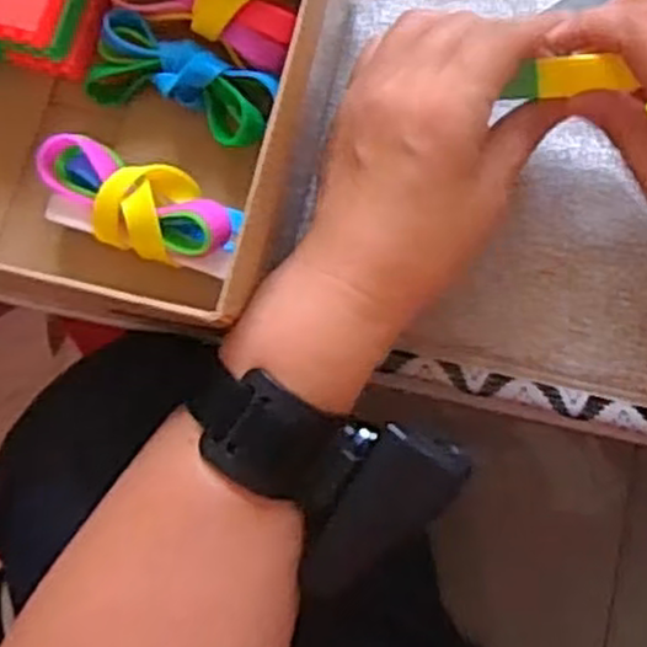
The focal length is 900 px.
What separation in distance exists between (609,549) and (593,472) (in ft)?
0.22

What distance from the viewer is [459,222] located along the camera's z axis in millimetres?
333

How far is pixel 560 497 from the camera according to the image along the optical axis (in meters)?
0.81

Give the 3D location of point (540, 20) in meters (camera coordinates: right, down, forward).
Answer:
(0.081, -0.114, 0.319)

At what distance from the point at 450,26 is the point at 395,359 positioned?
149 millimetres

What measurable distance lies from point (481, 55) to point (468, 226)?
65mm

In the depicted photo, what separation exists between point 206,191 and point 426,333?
116 millimetres

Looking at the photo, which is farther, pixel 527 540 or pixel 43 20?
pixel 527 540

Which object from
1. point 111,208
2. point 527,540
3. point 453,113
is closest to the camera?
point 453,113

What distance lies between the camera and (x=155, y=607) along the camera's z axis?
0.33m

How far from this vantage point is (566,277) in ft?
1.28

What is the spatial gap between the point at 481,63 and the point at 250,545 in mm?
191

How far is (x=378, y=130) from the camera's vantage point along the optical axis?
1.060 feet

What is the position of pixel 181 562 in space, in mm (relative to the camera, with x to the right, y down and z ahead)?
(-45, 79, 330)

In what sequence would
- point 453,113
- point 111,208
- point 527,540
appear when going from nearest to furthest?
point 453,113
point 111,208
point 527,540

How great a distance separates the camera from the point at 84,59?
1.346ft

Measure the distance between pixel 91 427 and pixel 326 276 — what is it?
0.17 meters

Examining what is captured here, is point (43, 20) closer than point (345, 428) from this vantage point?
No

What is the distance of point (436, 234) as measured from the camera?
1.085 feet

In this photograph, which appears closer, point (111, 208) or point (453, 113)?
point (453, 113)

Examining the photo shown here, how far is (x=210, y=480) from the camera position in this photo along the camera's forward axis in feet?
1.10

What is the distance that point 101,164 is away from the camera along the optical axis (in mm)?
386

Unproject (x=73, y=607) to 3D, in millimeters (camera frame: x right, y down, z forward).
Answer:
(-80, 92, 332)
